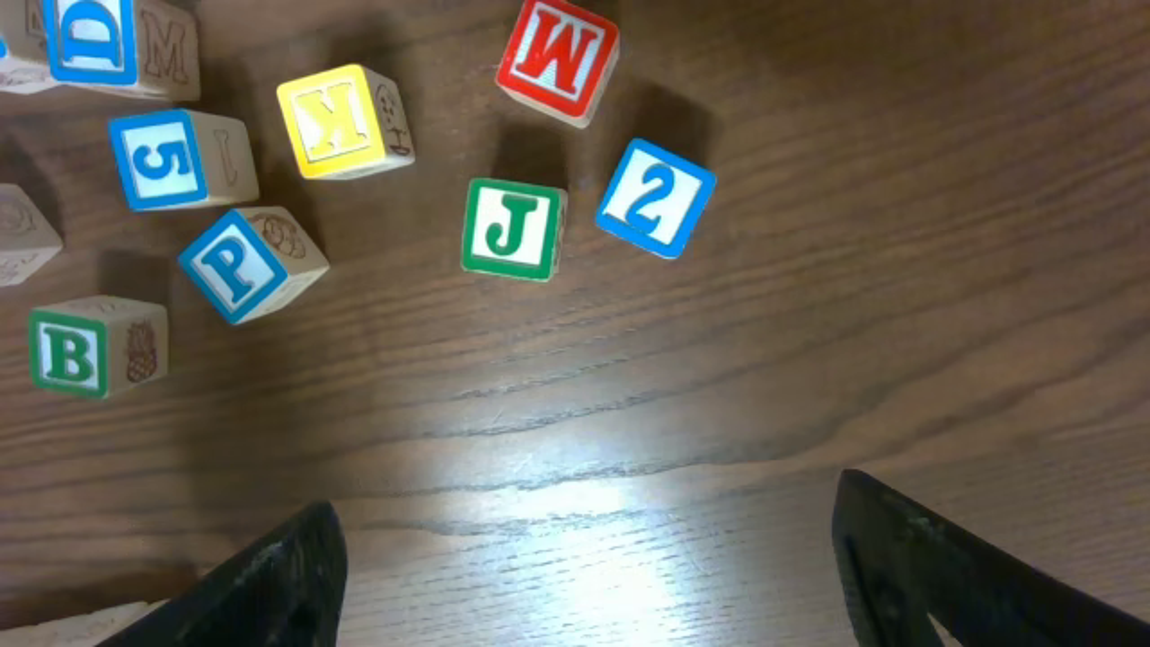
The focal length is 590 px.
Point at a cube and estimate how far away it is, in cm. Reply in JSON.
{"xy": [345, 117], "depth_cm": 18.6}
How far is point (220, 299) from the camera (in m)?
0.201
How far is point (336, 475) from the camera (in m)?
0.246
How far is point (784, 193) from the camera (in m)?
0.208
